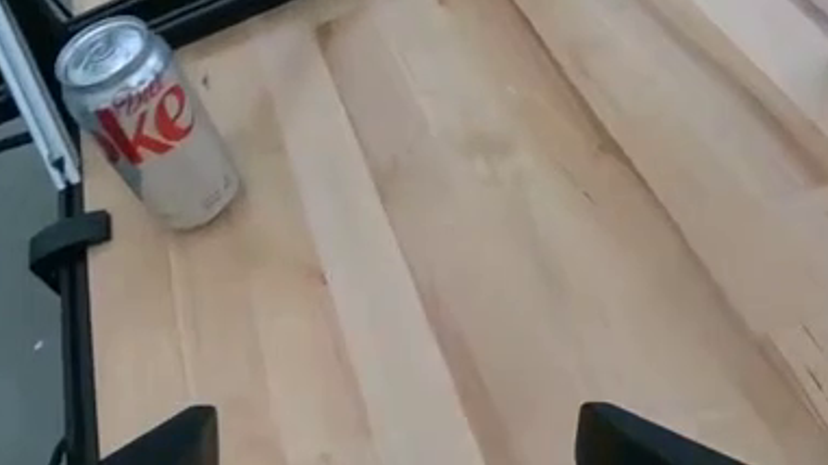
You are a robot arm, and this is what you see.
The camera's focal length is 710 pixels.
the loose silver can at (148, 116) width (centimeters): 6.1
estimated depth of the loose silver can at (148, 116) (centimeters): 38.0
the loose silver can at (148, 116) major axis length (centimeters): 12.8
